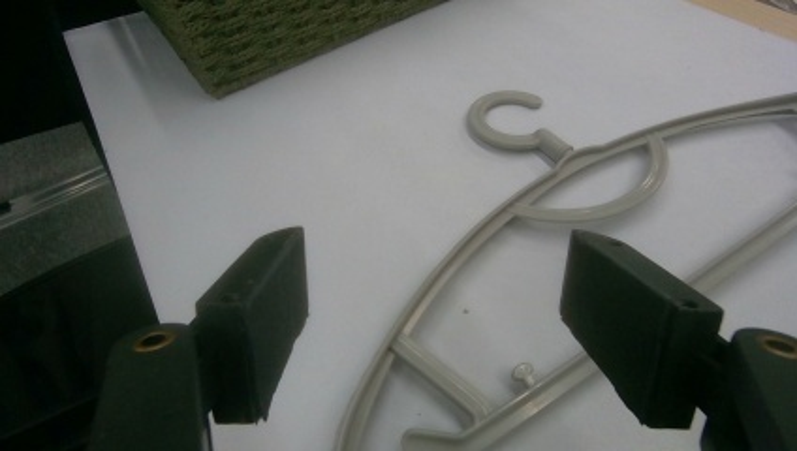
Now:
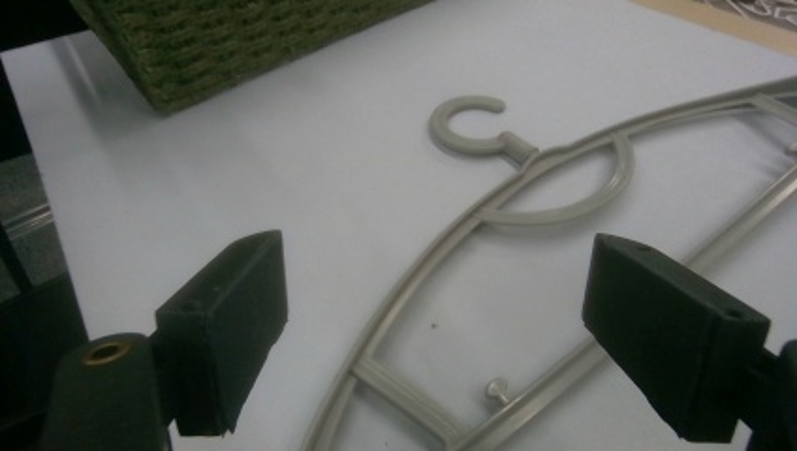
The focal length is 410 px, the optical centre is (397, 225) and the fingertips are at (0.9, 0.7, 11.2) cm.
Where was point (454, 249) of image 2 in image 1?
[487, 240]
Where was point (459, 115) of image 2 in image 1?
[496, 110]
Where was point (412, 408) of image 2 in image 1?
[445, 384]
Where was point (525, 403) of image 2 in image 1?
[547, 387]
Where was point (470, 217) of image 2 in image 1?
[504, 211]
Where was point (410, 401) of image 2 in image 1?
[443, 378]
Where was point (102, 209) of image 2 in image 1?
[159, 185]
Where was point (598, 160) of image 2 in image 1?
[632, 161]
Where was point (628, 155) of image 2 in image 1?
[662, 157]
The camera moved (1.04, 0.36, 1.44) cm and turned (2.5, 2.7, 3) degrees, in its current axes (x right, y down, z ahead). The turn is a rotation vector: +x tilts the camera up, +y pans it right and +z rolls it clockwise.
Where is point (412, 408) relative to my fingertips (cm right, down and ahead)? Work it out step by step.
Same point in image 1: (445, 384)
Lens distortion: small
Without the rotation = (445, 384) rotated by (-2.5, -2.7, -3) degrees = (435, 402)
Parallax in x = 435 - 412 = 23 px
Pixels from centre = 435 - 397 = 38 px
Depth = (focal length * move right - pixels from centre * move ahead) / parallax = (410 * 1.04 - 38 * 1.44) / 23 = (426.4 - 54.72) / 23 = 371.68 / 23 = 16.2 cm
Right of the camera = (x - centre x) * depth / focal length = (412 - 397) * 16.2 / 410 = 0.6 cm
Down from the camera = (y - centre y) * depth / focal length = (408 - 225) * 16.2 / 410 = 7.2 cm
From the fingertips = (right, down, depth) - fingertips = (0.6, 7.2, 16.2) - (0.9, 0.7, 11.2) = (-0.3, 6.5, 5.0) cm
Between the fingers? no
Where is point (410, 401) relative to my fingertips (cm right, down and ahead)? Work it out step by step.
Same point in image 1: (443, 378)
Lens distortion: small
Without the rotation = (443, 378) rotated by (-2.5, -2.7, -3) degrees = (433, 396)
Parallax in x = 433 - 410 = 23 px
Pixels from centre = 433 - 397 = 36 px
Depth = (focal length * move right - pixels from centre * move ahead) / parallax = (410 * 1.04 - 36 * 1.44) / 23 = (426.4 - 51.84) / 23 = 374.56 / 23 = 16.3 cm
Right of the camera = (x - centre x) * depth / focal length = (410 - 397) * 16.3 / 410 = 0.5 cm
Down from the camera = (y - centre y) * depth / focal length = (401 - 225) * 16.3 / 410 = 7.0 cm
From the fingertips = (right, down, depth) - fingertips = (0.5, 7.0, 16.3) - (0.9, 0.7, 11.2) = (-0.4, 6.3, 5.1) cm
Between the fingers? no
